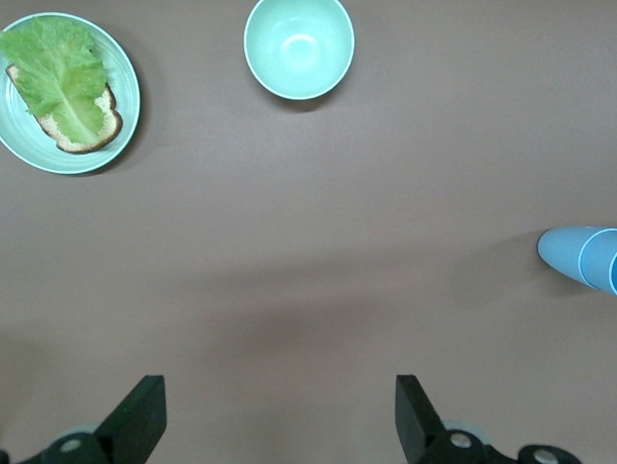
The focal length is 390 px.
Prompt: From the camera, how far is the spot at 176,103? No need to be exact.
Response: 53 centimeters.

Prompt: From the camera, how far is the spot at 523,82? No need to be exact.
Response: 55 centimeters.

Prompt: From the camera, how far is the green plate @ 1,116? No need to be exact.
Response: 51 centimeters.

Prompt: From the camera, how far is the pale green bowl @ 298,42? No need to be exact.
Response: 52 centimeters.

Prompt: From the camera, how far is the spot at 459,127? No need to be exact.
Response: 55 centimeters.

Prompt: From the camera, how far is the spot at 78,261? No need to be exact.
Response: 56 centimeters.

